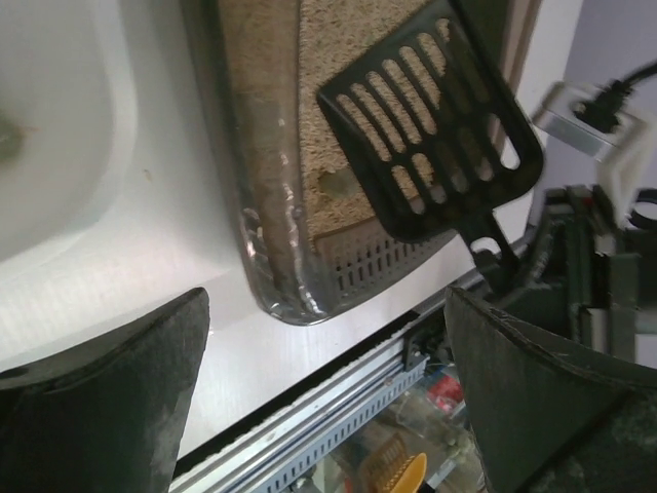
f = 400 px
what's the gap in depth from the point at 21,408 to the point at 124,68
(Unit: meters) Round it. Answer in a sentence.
My estimate is 0.08 metres.
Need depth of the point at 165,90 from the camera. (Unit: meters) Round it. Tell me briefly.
Around 0.22 metres.
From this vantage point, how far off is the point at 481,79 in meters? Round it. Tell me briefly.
Estimated at 0.21 metres.
